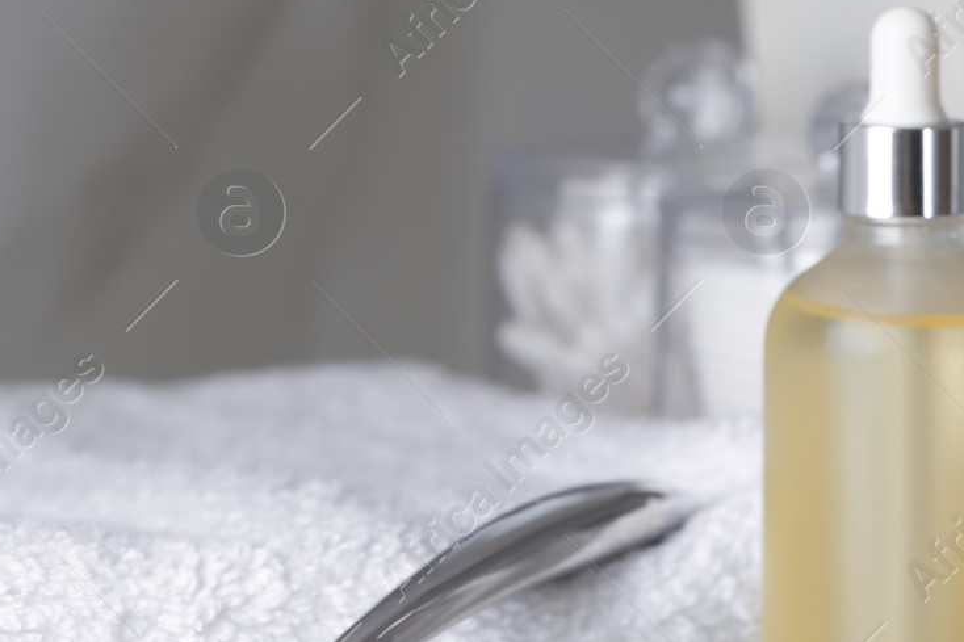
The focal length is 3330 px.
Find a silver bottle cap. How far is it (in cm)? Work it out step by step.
Position in the image: (904, 131)
Opposite edges: (904, 9), (906, 217)
Size in the image = √((906 - 904)² + (217 - 9)²) = 208 px
Actual size ≈ 4.4 cm
Distance = focal length × actual size / size in the image = 3330 × 4.4 / 208 = 70.4 cm
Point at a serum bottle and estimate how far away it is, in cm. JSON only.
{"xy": [906, 500], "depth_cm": 70.2}
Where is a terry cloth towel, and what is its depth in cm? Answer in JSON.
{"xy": [91, 605], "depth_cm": 68.8}
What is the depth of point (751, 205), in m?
0.85
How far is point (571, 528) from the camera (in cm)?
71.9
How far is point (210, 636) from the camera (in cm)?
69.7
